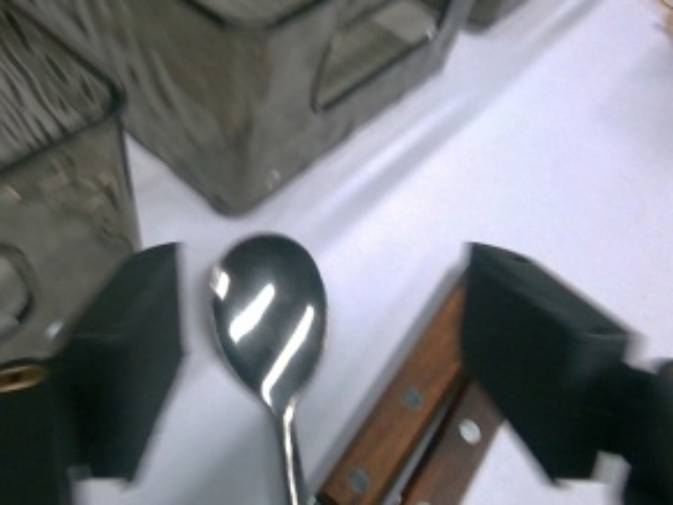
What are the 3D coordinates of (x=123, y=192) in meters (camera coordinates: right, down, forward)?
(-0.052, -0.015, 0.116)

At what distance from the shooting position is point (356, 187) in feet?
0.661

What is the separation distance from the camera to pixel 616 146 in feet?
0.824

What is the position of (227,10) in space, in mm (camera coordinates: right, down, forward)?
(-57, -126, 253)

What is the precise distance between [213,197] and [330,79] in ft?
0.188

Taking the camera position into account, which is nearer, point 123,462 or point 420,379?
point 123,462

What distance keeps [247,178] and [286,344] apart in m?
0.057

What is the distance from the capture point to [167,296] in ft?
0.275

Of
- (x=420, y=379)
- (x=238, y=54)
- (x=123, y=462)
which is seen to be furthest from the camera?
(x=420, y=379)

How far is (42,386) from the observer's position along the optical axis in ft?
0.194

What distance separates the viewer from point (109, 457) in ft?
0.219

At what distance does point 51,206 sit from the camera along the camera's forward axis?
9.8 cm

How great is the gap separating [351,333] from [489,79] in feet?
0.548

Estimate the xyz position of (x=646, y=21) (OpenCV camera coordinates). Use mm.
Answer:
(190, -143, 330)

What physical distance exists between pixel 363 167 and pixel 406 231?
0.035 m

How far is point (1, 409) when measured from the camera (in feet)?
0.182

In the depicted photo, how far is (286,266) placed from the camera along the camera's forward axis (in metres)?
0.155

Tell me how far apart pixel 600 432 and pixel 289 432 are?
8.9cm

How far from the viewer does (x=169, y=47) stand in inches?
5.40

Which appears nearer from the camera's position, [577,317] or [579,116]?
[577,317]

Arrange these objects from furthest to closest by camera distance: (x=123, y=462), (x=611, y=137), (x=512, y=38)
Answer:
(x=512, y=38)
(x=611, y=137)
(x=123, y=462)

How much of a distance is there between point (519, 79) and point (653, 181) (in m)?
0.079

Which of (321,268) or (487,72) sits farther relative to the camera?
(487,72)
